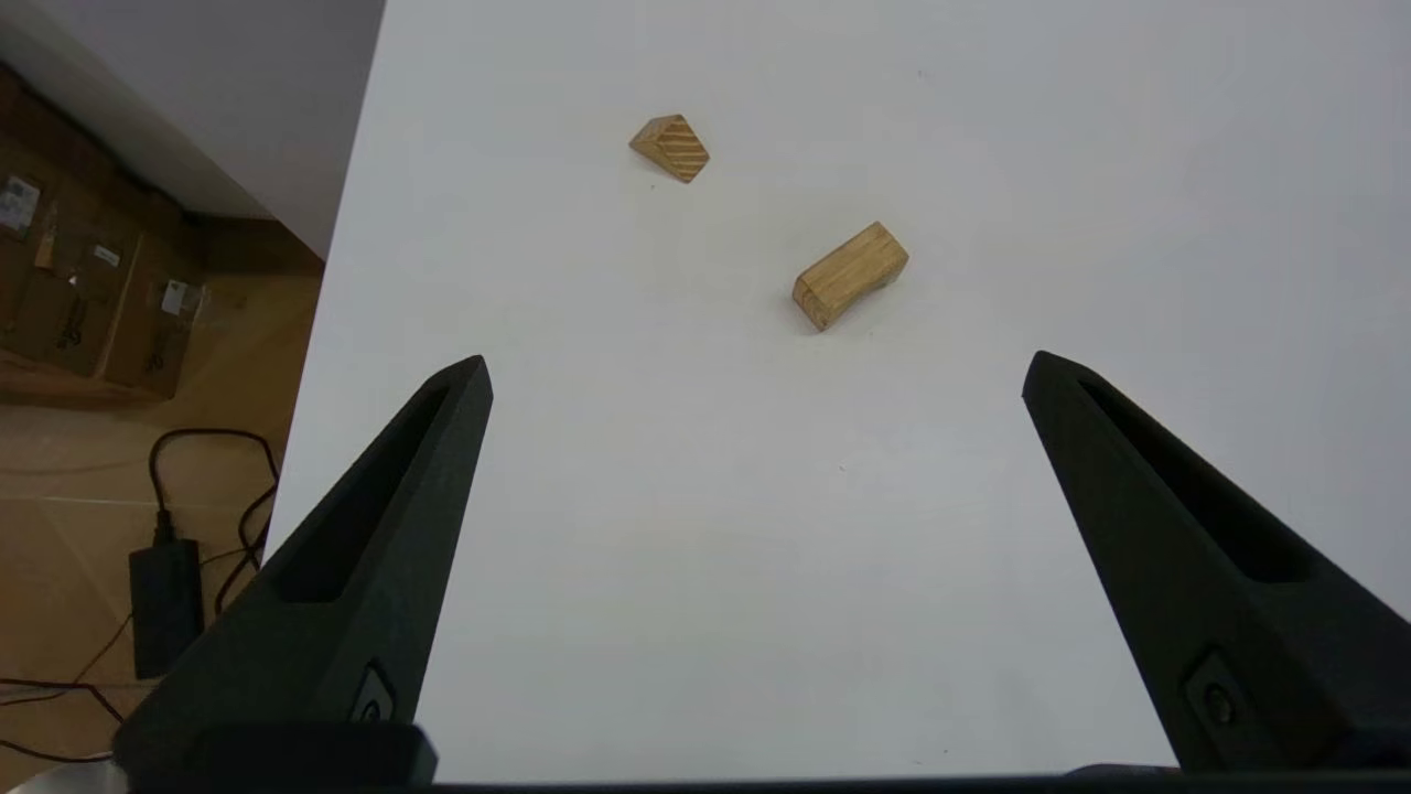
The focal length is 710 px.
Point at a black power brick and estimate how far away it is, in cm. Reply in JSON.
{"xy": [165, 600], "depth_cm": 105.7}
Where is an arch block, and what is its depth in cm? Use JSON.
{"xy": [851, 275], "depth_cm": 40.2}
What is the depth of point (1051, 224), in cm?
44.9
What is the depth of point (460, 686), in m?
0.365
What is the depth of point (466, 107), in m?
0.459
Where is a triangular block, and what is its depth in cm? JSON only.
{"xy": [670, 146], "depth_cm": 43.7}
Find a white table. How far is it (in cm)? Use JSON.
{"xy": [718, 573], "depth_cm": 38.5}
